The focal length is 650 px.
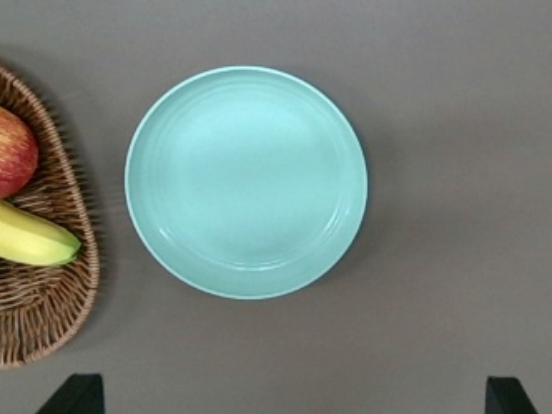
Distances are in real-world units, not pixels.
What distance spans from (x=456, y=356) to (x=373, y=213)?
0.523 feet

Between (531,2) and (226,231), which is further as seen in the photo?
(226,231)

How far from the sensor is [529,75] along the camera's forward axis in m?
0.512

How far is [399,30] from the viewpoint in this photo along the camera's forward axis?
0.509 meters

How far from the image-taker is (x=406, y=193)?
551 millimetres

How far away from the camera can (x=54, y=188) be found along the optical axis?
559 millimetres

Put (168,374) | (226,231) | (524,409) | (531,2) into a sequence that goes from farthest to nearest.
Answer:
1. (168,374)
2. (226,231)
3. (531,2)
4. (524,409)

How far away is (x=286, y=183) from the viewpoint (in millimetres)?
552

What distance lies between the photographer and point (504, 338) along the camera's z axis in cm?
58.6

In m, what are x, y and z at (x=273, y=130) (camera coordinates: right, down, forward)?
(-0.002, -0.064, 0.539)

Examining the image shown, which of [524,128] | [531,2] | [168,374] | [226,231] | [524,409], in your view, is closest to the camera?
[524,409]

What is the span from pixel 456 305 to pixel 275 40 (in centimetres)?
28.4

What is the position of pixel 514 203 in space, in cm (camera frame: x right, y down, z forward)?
(20.8, -0.3, 54.7)

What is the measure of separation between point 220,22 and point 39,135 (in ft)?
0.564

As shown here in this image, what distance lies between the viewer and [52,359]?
62.5 cm

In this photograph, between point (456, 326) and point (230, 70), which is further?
point (456, 326)

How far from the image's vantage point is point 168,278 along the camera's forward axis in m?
0.592

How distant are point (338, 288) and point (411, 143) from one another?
146 mm

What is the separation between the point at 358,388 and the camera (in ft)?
2.009

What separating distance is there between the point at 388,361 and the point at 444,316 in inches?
2.66

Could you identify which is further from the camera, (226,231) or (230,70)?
(226,231)

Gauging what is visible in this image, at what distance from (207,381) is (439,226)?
0.258 m

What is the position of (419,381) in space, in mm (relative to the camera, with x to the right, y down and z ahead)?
(134, 162, 605)
